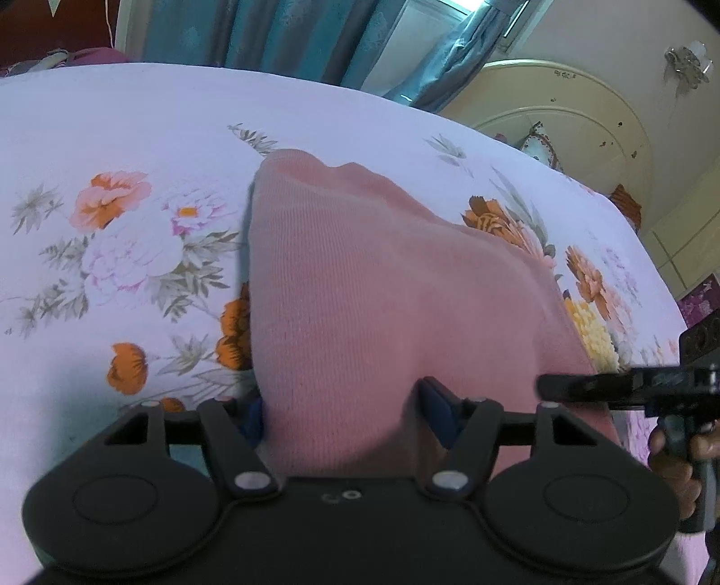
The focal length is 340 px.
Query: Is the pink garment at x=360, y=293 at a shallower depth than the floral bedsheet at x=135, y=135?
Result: Yes.
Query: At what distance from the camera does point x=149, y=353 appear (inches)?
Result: Estimated at 5.4 inches.
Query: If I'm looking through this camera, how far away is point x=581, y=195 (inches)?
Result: 21.3 inches.
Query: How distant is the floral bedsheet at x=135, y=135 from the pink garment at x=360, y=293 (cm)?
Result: 23.6 centimeters
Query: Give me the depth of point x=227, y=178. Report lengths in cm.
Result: It's about 21.7 centimeters away.
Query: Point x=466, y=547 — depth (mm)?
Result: Around 40 millimeters.
